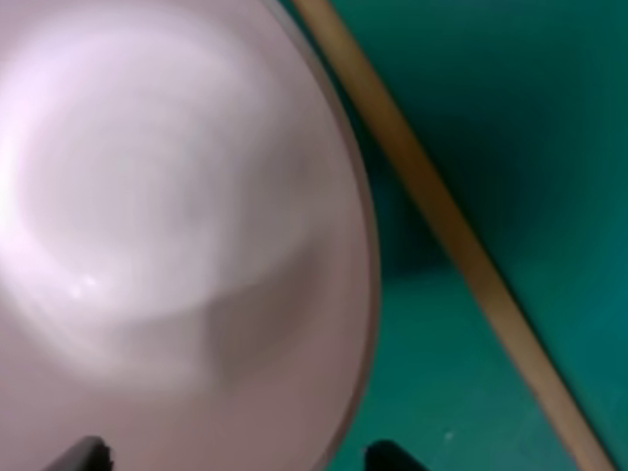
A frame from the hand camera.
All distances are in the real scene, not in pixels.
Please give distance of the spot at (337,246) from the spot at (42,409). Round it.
0.08 metres
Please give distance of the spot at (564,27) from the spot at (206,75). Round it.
0.07 metres
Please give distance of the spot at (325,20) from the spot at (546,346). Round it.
0.08 metres
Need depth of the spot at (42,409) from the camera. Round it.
0.13 metres
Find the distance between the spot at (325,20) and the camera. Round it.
0.12 metres
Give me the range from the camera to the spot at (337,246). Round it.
0.12 metres
